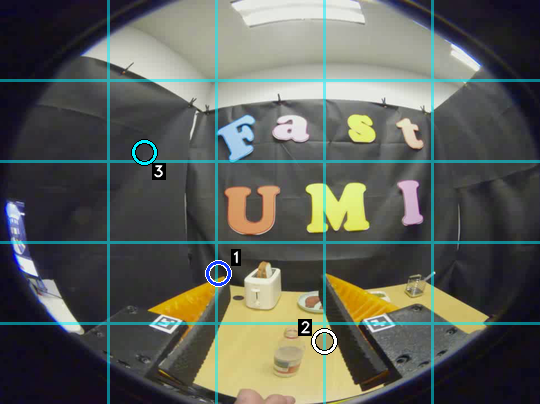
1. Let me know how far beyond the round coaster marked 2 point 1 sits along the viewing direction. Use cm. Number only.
60.2
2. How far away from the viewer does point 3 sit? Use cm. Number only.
83.1
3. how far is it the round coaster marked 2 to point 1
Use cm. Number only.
76.3
